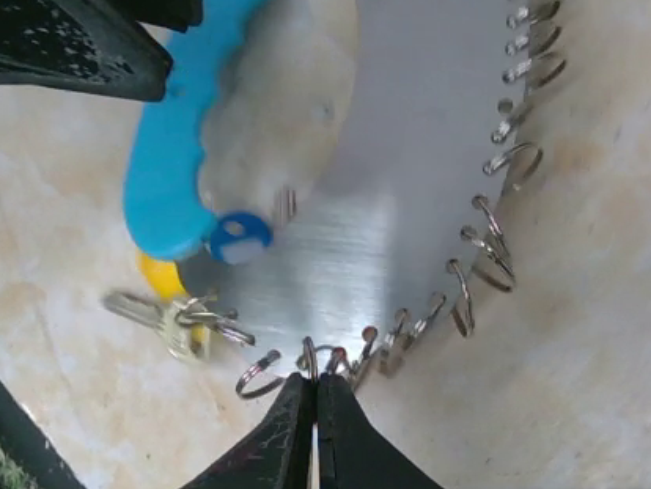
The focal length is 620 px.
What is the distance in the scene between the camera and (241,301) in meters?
0.217

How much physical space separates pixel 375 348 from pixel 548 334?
0.182 ft

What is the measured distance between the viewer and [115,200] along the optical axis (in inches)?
9.34

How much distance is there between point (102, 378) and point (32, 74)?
5.30 inches

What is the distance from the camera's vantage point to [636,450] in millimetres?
181

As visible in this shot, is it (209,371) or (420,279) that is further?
(209,371)

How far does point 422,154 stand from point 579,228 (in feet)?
0.180

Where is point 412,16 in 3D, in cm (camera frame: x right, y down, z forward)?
(2.9, -7.5, 21.0)

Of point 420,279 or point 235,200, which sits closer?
point 420,279

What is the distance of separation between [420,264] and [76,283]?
0.436 ft

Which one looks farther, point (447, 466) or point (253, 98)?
point (253, 98)

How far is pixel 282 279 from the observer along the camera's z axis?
8.43 inches

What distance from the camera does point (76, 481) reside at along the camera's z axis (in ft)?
0.779

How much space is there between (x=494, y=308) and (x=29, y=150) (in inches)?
7.46

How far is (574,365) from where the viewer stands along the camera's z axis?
189 millimetres

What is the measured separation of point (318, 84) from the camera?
0.220 meters

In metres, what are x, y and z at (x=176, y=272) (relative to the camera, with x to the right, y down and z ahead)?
(-0.053, 0.010, 0.220)

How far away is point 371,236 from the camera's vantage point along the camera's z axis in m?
0.207

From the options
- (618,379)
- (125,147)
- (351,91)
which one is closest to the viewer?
(618,379)

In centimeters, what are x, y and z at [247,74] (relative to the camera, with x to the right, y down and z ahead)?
(-2.8, -6.0, 22.8)

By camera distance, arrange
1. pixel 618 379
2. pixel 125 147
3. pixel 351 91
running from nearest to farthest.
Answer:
1. pixel 618 379
2. pixel 351 91
3. pixel 125 147

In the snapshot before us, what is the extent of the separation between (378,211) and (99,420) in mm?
131

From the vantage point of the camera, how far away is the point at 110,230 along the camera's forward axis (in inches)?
9.32
